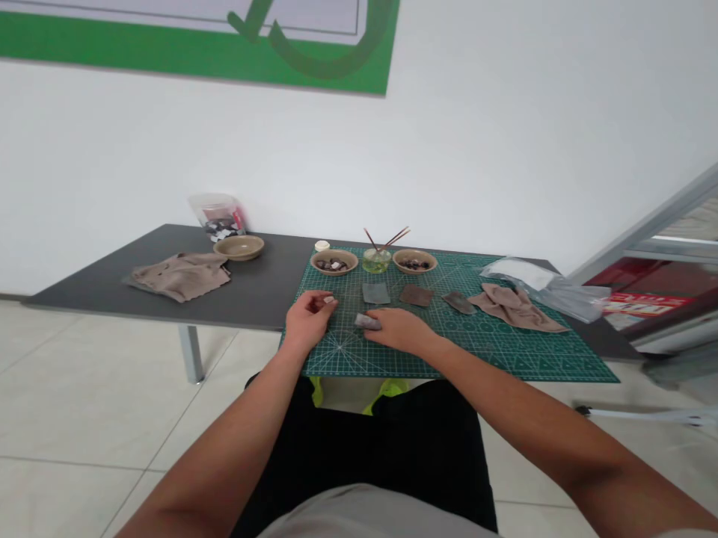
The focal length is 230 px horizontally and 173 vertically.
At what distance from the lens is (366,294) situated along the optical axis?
0.517m

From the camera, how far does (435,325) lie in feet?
1.531

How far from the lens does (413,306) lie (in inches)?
19.86

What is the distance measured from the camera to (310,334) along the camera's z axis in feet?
1.240

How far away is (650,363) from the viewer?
126.1 cm

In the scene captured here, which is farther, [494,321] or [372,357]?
[494,321]

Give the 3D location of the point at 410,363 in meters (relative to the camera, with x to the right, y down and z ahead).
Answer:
(0.091, 0.218, 0.401)

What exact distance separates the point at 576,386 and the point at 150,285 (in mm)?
1712

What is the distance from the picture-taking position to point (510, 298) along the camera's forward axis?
1.670 ft

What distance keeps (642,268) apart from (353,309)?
1.973 meters

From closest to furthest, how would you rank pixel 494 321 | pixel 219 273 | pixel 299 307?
pixel 299 307
pixel 494 321
pixel 219 273

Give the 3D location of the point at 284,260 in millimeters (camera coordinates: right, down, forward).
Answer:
(-207, -33, 660)

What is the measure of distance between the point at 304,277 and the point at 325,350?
9.04 inches

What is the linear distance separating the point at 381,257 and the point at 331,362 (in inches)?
12.88

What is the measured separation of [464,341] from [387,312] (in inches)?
7.43

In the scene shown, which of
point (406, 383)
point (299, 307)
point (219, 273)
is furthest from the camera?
point (406, 383)

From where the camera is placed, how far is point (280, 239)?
0.672 metres

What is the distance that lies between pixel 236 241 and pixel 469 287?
608 mm

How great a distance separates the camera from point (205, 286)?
1.675 feet

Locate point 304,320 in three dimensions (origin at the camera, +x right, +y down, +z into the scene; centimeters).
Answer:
(-9.0, 11.3, 38.7)

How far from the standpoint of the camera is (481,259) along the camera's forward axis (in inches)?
27.08

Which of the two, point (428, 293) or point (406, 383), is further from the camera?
point (406, 383)
